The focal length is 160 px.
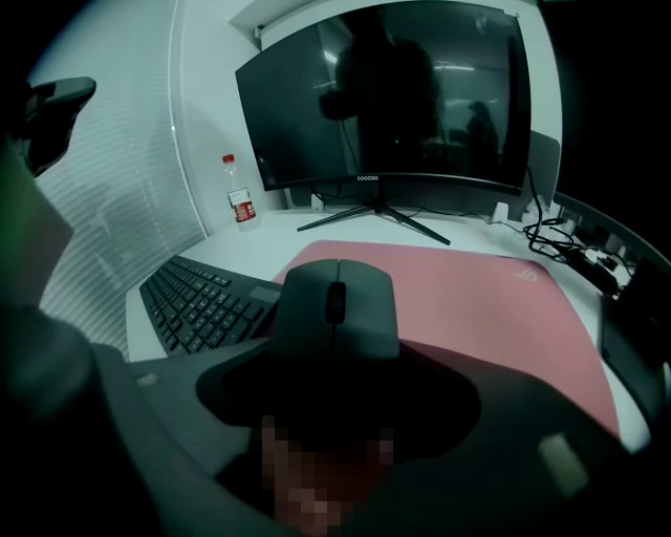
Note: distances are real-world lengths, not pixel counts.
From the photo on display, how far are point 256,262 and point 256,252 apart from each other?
0.046 m

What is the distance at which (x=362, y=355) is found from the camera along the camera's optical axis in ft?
0.275

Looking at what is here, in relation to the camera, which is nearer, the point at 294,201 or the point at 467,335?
the point at 467,335

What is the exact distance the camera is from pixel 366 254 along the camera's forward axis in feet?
0.802

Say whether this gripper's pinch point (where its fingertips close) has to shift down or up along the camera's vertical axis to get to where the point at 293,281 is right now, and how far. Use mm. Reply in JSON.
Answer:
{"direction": "up", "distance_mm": 41}

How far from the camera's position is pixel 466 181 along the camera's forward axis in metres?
0.217

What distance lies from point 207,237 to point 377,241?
23.76 inches

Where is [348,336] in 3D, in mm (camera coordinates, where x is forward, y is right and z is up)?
(88, 7, -43)

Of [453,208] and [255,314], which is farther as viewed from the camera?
[453,208]

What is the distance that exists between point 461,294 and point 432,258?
0.074m

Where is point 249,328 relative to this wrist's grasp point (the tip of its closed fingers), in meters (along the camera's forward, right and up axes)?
(0.024, -0.074, -0.007)

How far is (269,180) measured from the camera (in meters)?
0.395

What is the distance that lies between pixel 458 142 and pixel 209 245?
639 millimetres

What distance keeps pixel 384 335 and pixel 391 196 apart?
1.437 feet

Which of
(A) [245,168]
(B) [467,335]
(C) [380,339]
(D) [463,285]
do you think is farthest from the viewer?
(A) [245,168]

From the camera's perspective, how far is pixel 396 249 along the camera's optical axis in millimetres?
246

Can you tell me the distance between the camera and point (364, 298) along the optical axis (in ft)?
0.326

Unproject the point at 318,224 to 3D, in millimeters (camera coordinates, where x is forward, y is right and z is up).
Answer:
(380, -44, 96)

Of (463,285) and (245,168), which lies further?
(245,168)

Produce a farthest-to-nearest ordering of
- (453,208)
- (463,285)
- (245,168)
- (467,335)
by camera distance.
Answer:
(245,168) > (453,208) > (463,285) > (467,335)

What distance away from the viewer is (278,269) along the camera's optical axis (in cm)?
25.0

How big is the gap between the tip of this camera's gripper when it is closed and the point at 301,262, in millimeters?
162

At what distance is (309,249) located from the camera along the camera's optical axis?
0.287m

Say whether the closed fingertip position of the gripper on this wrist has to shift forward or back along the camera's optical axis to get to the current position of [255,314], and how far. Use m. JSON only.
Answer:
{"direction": "forward", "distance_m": 0.033}

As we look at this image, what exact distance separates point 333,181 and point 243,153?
53.2 cm

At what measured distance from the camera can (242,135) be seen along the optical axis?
51.1 centimetres

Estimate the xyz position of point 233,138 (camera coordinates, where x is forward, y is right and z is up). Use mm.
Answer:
(480, -421, 513)
